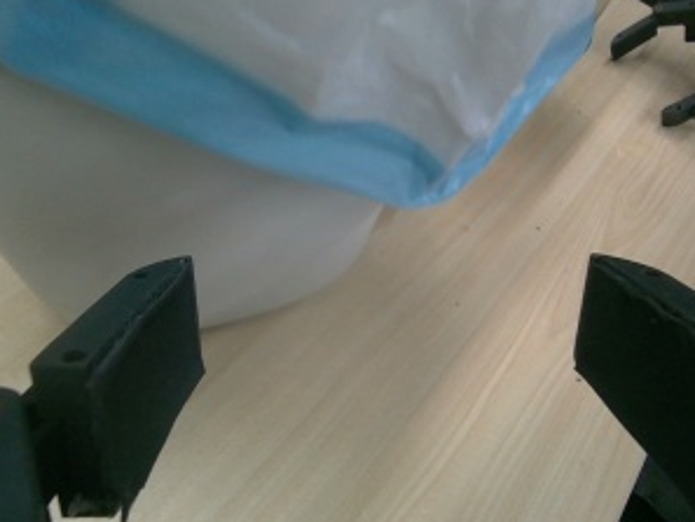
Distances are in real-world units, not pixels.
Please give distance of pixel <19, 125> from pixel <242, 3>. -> About 0.066 meters.
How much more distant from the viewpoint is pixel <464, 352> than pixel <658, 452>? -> Close to 0.202 meters.
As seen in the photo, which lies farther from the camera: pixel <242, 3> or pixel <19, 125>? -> Pixel <19, 125>.
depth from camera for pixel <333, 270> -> 0.271 meters from the camera.
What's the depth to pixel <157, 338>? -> 0.077 meters or so.
